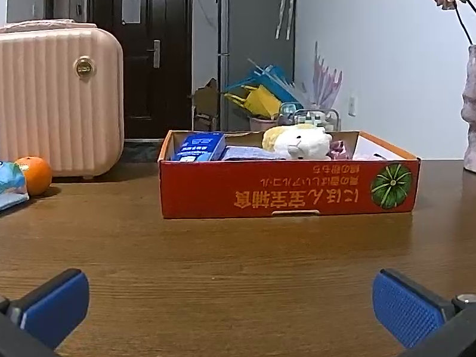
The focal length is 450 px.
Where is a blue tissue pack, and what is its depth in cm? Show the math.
Location: (206, 145)
Opposite edges: (177, 148), (224, 145)
Apparent span = sqrt((224 - 177)**2 + (148 - 145)**2) = 47 px
Actual span ~ 6.3 cm
Distance = focal length * actual span / apparent span = 450 * 6.3 / 47 = 60.3 cm
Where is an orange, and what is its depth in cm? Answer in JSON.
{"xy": [37, 172], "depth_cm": 58.9}
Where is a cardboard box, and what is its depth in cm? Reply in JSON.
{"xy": [375, 186], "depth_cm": 53.7}
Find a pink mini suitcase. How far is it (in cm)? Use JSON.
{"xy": [43, 81], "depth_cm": 62.6}
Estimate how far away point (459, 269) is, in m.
0.388
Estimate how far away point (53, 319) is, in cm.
11.0
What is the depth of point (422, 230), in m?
0.491
